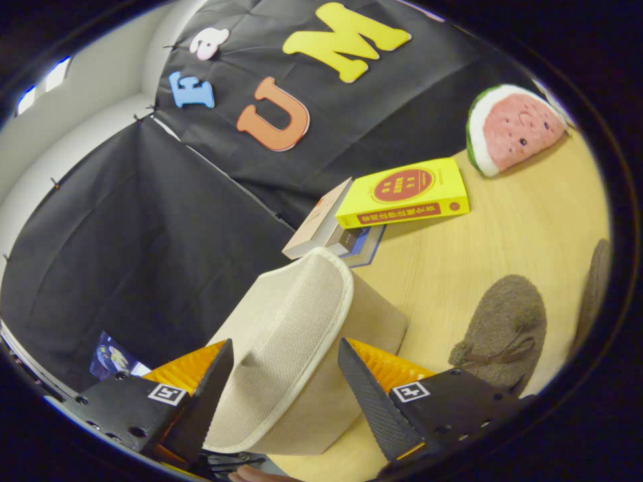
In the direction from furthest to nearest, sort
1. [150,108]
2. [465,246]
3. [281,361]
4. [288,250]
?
[150,108] → [288,250] → [465,246] → [281,361]

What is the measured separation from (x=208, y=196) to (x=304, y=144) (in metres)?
0.570

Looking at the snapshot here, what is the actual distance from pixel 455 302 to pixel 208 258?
39.10 inches

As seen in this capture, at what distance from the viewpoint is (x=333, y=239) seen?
46.0cm

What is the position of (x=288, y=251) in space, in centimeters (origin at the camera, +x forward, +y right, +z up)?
(55.7, -8.6, -3.1)

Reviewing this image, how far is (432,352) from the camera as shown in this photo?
187 millimetres

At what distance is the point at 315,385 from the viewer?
122 millimetres

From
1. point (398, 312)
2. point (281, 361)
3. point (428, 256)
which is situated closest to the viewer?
point (281, 361)

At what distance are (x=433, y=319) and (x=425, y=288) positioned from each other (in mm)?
60

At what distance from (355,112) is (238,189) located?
2.389 ft

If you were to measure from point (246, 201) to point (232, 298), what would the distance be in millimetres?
563

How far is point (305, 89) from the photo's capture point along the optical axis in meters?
0.561

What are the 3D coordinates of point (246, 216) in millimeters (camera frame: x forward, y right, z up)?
(1018, -370, 141)

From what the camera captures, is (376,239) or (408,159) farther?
(408,159)

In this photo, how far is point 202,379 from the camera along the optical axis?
0.072 metres

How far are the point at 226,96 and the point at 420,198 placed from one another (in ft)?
3.062

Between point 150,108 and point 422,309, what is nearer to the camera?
point 422,309

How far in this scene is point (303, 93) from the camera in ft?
1.895

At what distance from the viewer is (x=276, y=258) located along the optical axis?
1.044 meters

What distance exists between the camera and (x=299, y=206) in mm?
1001

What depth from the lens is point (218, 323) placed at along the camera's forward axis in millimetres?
883

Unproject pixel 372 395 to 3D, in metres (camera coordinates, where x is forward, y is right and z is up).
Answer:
(0.073, 0.028, -0.082)

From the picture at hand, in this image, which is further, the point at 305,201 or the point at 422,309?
the point at 305,201
